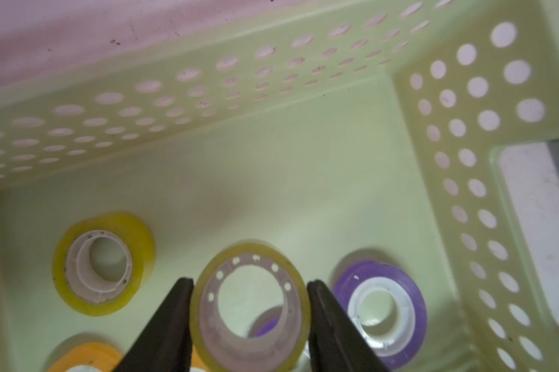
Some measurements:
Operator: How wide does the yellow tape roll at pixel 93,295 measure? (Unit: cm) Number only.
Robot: 4.8
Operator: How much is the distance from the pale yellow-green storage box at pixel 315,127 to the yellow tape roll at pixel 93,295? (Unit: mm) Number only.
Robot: 157
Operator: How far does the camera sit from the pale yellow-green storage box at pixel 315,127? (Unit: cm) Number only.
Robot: 16.1
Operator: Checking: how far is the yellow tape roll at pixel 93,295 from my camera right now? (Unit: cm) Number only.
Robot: 13.6
